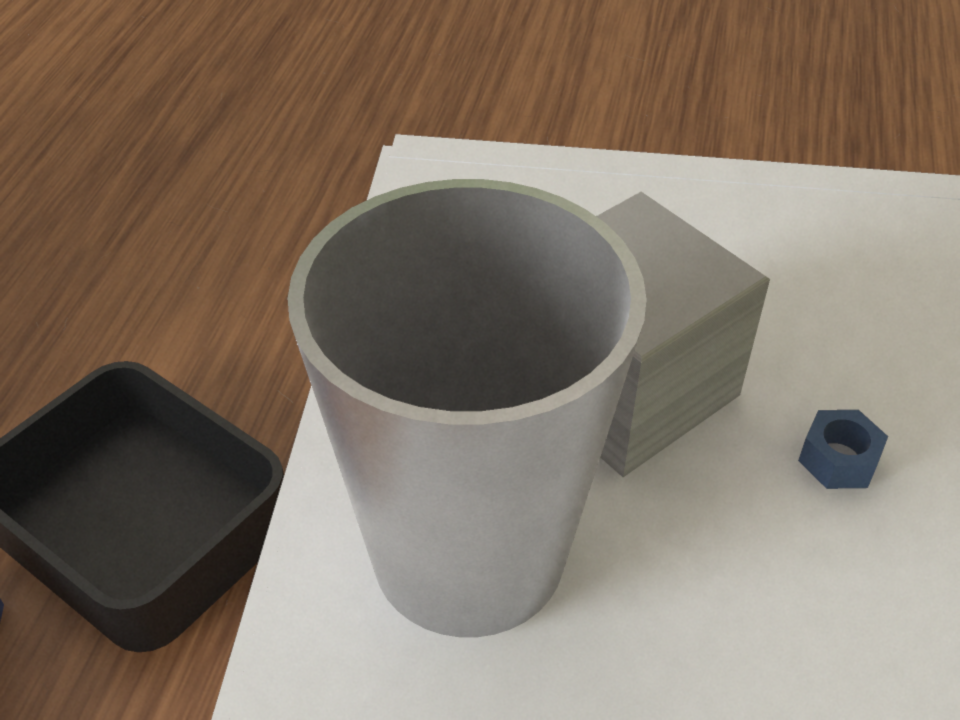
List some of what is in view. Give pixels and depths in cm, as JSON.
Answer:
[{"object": "bin", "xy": [135, 503], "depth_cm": 78.2}]

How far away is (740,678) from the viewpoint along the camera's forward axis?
0.261 m

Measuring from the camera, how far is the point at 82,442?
81.8 centimetres

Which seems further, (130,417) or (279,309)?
(279,309)

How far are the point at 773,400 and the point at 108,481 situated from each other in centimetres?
59.3

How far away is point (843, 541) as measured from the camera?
0.288 metres

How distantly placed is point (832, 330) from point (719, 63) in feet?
2.965

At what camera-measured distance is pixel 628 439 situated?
0.289 m

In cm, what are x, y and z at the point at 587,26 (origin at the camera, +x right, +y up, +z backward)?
(11.8, 36.6, -123.0)

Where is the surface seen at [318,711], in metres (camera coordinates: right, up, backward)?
(-0.037, -0.080, -0.255)

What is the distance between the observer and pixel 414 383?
272mm

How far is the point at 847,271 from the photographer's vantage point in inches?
14.13

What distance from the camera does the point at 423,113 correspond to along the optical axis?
1.115 meters

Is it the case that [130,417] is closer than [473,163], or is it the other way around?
[473,163]

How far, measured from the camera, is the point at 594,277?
0.237m

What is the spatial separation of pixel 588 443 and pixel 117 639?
0.565 m

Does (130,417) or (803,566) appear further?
(130,417)

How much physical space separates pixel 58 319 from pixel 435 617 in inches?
28.97
